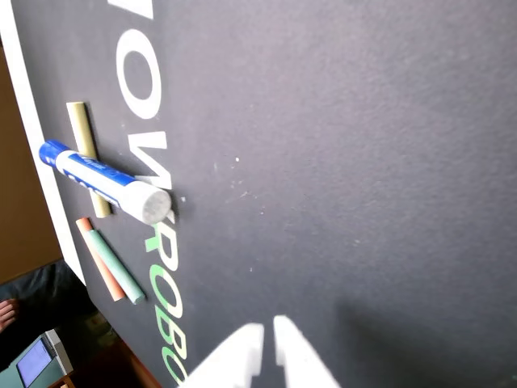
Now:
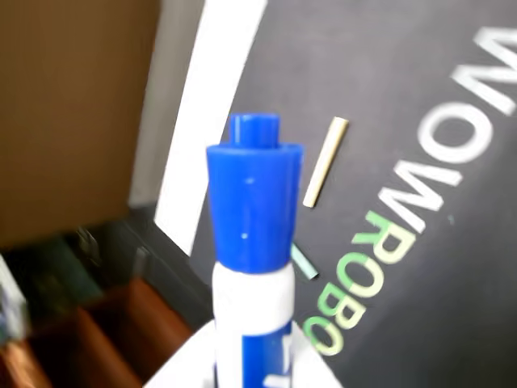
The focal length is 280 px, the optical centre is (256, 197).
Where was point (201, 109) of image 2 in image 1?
[34, 133]
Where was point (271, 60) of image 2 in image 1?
[38, 60]
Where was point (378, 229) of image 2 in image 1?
[153, 230]
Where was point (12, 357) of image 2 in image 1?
out of view
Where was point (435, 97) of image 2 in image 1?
[113, 36]
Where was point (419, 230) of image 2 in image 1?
[174, 222]
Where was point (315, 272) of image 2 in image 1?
[135, 295]
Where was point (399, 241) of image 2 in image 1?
[169, 240]
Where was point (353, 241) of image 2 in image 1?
[147, 250]
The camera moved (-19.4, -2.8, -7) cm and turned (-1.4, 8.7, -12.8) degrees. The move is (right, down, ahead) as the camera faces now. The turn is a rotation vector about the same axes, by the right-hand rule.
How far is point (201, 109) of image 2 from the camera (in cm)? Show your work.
Match in image 1: (34, 133)
Lens distortion: small
With the camera's turn undone = (34, 133) rotated by (1.4, -8.7, 12.8) degrees = (-22, 56)
Shift in x = -22 - 201 = -223 px
Pixels from centre = -22 - 256 = -278 px
Depth = (focal length · move right - pixels from centre · move ahead) / shift = (280 · (-19.4) - (-278) · (-7)) / (-223) = (-5432 - 1946) / (-223) = -7378 / (-223) = 33.1 cm
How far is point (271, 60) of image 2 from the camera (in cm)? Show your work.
Match in image 1: (38, 60)
Lens distortion: small
With the camera's turn undone = (38, 60) rotated by (1.4, -8.7, 12.8) degrees = (1, -26)
Shift in x = 1 - 271 = -270 px
Pixels from centre = 1 - 256 = -255 px
Depth = (focal length · move right - pixels from centre · move ahead) / shift = (280 · (-19.4) - (-255) · (-7)) / (-270) = (-5432 - 1785) / (-270) = -7217 / (-270) = 26.7 cm
